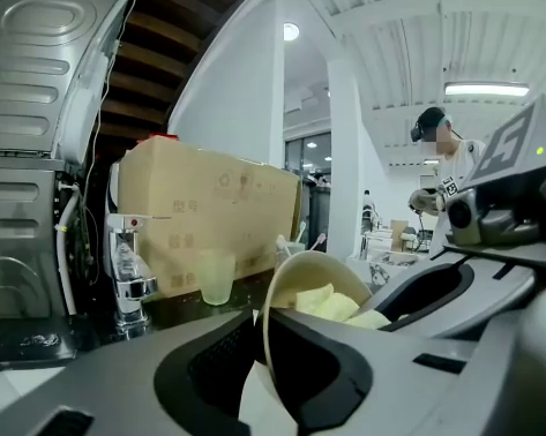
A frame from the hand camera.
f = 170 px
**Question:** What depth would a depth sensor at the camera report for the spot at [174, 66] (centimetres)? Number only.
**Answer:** 109

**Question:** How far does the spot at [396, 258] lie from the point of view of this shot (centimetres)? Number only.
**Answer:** 107

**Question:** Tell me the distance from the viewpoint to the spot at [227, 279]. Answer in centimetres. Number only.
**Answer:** 32

